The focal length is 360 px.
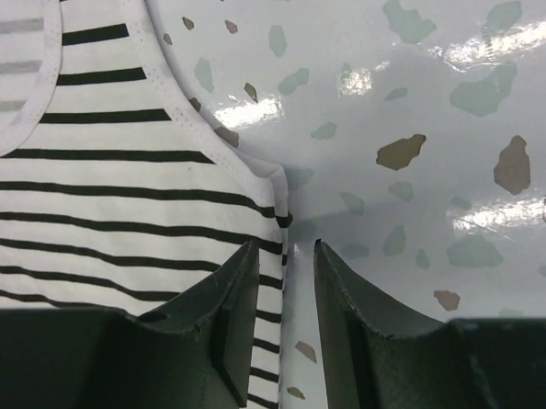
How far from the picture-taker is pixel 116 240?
0.196 metres

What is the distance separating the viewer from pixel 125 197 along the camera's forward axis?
0.186m

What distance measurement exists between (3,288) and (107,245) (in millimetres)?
99

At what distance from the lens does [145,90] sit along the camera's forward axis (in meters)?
0.165

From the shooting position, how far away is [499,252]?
5.33 inches

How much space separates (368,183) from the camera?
14.5 centimetres

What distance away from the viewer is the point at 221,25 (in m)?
0.146

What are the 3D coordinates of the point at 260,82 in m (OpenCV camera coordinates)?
(-0.005, -0.050, 0.147)

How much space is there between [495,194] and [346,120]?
6.2 cm

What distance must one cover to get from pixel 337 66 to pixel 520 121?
68 mm

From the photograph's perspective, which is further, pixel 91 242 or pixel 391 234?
pixel 91 242

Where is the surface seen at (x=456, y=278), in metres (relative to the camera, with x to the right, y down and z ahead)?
(0.075, 0.030, 0.144)

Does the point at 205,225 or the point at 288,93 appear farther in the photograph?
the point at 205,225

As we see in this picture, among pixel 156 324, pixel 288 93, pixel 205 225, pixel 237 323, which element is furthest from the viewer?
pixel 205 225

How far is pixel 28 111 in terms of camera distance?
0.625 feet

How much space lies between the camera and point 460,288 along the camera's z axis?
14.4 centimetres

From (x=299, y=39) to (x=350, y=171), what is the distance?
0.055 m

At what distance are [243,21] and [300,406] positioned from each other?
18.7cm

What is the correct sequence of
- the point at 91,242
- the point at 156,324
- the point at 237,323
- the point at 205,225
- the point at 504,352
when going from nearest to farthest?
the point at 504,352 → the point at 156,324 → the point at 237,323 → the point at 205,225 → the point at 91,242

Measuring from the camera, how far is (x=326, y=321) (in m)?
0.101

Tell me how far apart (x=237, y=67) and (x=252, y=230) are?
0.230 feet

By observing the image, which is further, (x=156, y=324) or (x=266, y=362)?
(x=266, y=362)

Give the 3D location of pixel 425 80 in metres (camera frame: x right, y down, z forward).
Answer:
(0.055, -0.045, 0.128)
